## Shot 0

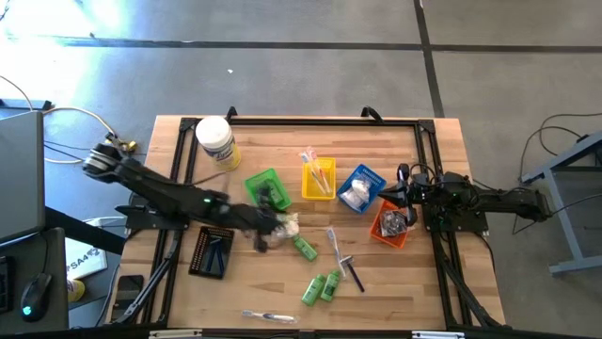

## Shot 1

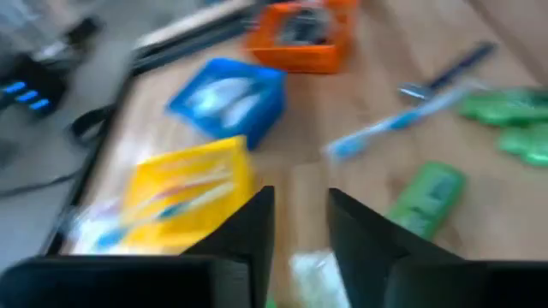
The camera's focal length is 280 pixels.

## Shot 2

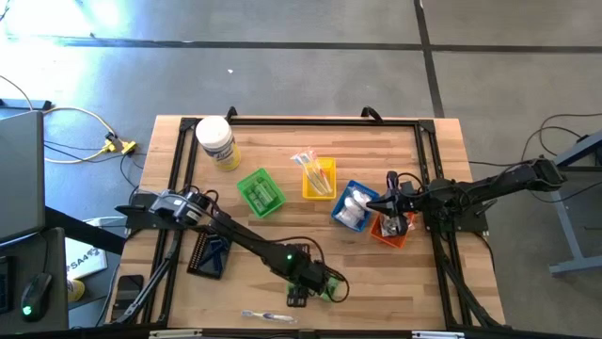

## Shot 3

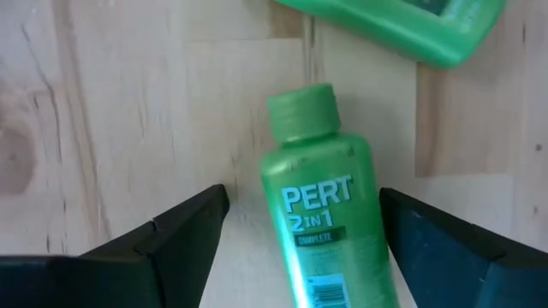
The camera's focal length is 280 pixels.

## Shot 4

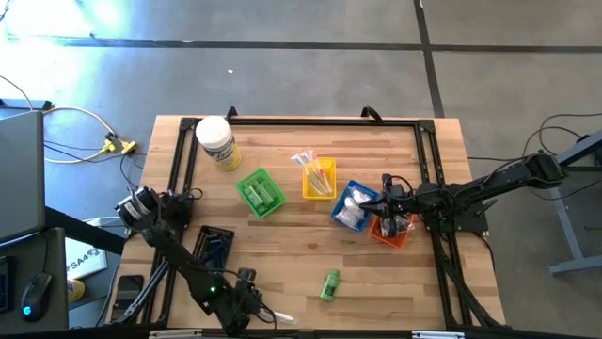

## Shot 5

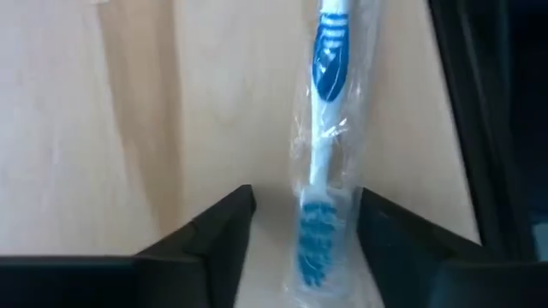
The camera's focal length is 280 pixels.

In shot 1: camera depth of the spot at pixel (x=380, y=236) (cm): 6.7
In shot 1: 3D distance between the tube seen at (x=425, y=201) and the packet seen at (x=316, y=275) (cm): 11.4
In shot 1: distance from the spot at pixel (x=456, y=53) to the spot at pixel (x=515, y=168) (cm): 16.8
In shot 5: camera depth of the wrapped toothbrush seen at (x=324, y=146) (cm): 9.4
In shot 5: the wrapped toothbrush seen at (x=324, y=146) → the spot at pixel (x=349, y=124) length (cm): 1.2
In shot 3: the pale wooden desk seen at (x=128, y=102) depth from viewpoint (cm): 9.1
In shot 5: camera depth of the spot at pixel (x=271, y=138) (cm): 9.8
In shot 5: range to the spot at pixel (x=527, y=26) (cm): 10.1
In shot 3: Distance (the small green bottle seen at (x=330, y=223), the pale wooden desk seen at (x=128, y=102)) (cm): 7.5
